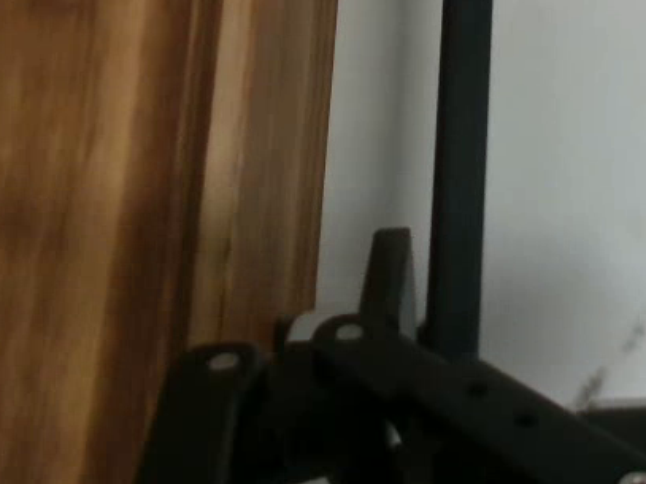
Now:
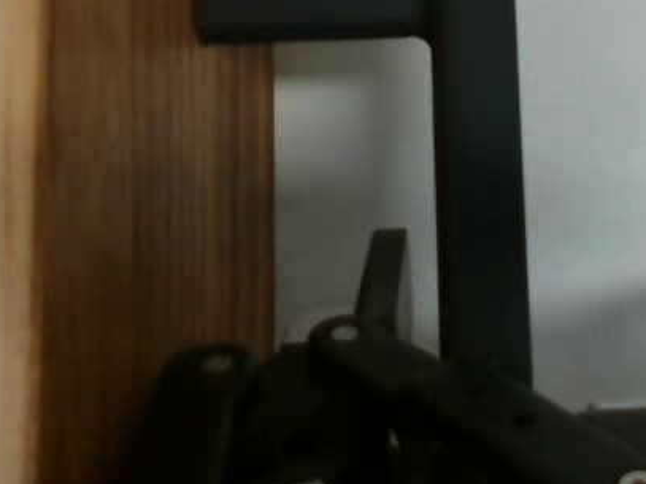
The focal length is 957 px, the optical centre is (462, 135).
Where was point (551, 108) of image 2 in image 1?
[599, 19]
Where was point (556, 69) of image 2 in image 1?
out of view
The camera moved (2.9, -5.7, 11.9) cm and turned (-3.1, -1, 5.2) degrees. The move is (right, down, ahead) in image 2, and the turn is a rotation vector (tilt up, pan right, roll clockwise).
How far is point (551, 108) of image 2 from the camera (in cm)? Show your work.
In image 1: (599, 19)
Lens distortion: small
Corrected for the turn = (599, 19) rotated by (3.1, 1, -5.2) degrees = (604, -47)
Disparity in y = -47 − 108 = -155 px
Pixels from centre = -47 − 135 = -182 px
Depth = (focal length × move down − pixels from centre × move ahead) / disparity = (957 × (-5.7) − (-182) × 11.9) / (-155) = (-5454.9 − (-2165.8)) / (-155) = -3289.1 / (-155) = 21.2 cm
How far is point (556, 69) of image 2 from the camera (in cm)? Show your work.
In image 1: out of view, so can't triangulate
Depth by eye ≈ 21.5 cm
